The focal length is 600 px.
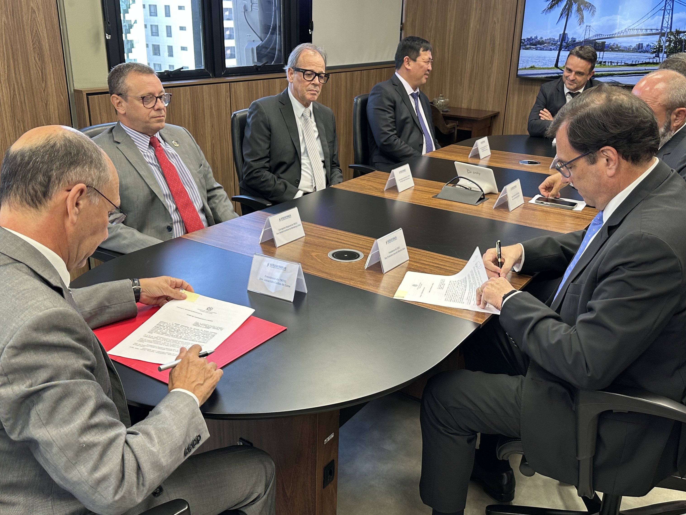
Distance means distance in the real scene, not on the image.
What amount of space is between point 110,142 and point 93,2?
166 cm

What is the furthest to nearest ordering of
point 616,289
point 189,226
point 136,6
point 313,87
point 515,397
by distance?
point 136,6 → point 313,87 → point 189,226 → point 515,397 → point 616,289

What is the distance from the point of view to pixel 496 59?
5997 mm

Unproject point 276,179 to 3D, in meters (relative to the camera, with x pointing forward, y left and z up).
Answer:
(3.20, 0.35, 0.42)

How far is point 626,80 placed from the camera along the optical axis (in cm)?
534

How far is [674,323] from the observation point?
1.36 metres

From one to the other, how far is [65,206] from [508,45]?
221 inches

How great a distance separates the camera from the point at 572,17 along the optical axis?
17.9 feet

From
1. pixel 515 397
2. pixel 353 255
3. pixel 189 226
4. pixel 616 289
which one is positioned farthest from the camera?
pixel 189 226

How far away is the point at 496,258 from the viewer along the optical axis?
6.40 ft

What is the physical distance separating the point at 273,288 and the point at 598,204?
92 centimetres

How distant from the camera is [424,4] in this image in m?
6.25

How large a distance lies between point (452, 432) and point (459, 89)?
5.22m

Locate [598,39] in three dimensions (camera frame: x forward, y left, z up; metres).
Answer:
(5.39, -2.33, 1.98)

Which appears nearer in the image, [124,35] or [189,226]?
[189,226]

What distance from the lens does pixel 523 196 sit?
9.29 feet

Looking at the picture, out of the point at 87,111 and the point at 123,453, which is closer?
the point at 123,453

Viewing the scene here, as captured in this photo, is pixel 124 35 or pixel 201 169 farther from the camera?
pixel 124 35

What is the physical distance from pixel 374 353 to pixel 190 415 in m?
0.46

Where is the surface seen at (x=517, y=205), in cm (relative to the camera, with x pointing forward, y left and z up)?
(267, -78, 23)

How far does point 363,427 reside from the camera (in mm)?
2442

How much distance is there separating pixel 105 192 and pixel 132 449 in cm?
48

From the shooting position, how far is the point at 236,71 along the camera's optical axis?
15.3ft
